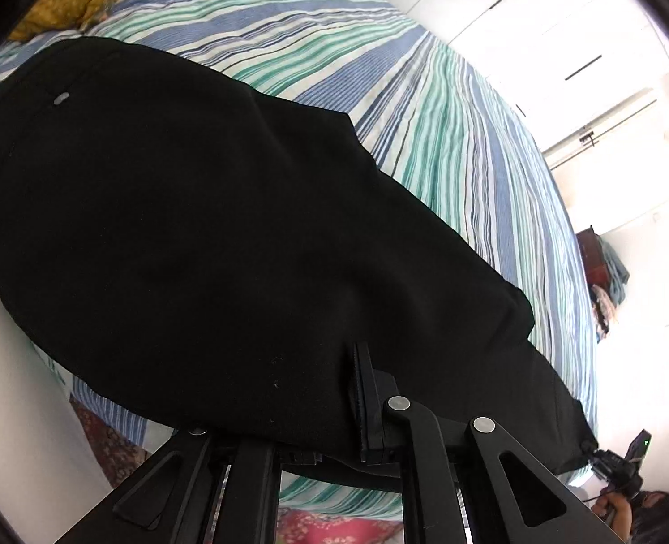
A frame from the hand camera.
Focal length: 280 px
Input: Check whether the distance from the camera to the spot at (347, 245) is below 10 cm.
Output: No
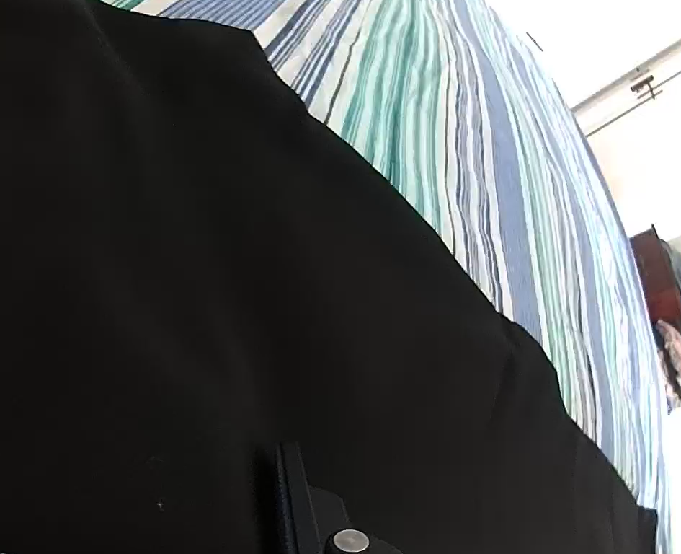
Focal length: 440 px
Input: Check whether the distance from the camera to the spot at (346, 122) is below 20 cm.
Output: No
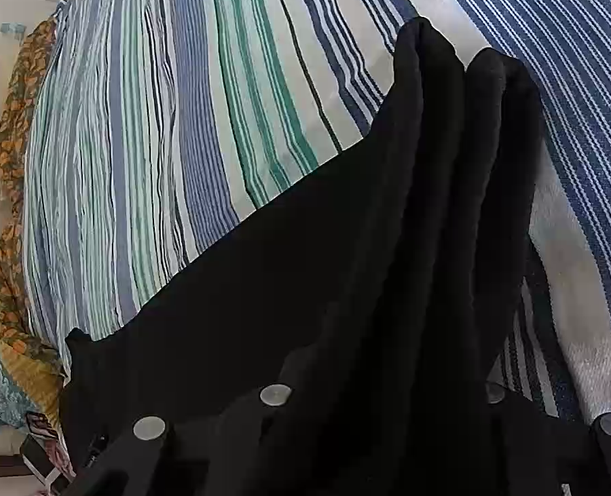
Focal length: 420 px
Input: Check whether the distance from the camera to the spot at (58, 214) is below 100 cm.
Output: Yes
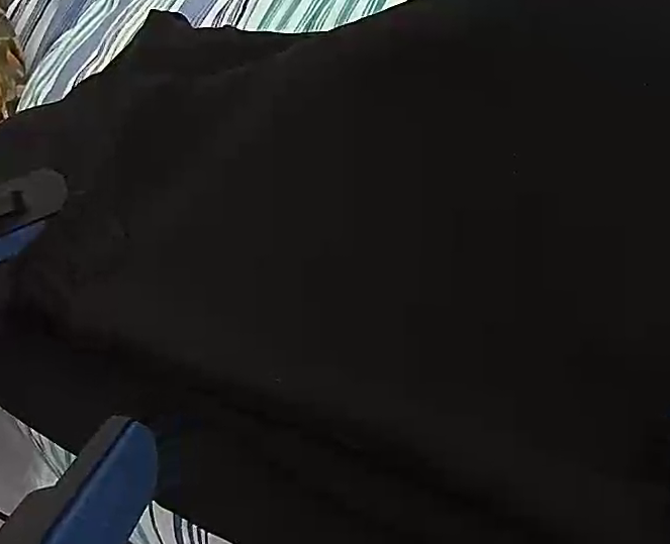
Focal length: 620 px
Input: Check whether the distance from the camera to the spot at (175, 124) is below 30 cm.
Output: Yes
